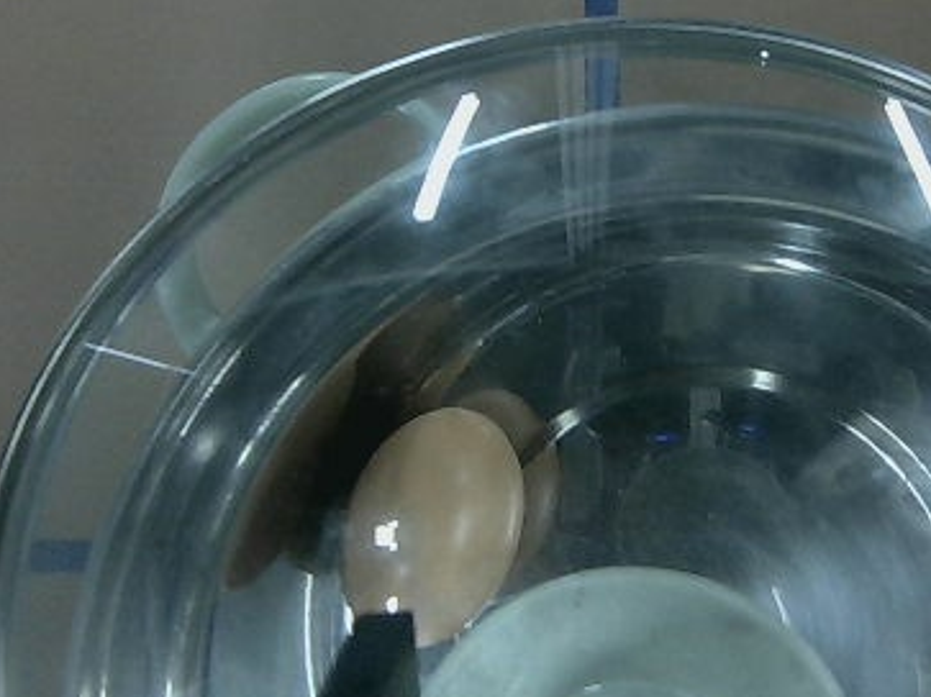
the tan egg at column 437, row 506 left-right offset from the gripper axis = Left: 5 cm.
remaining end effector advance to the tan egg at column 437, row 506 = 12 cm.
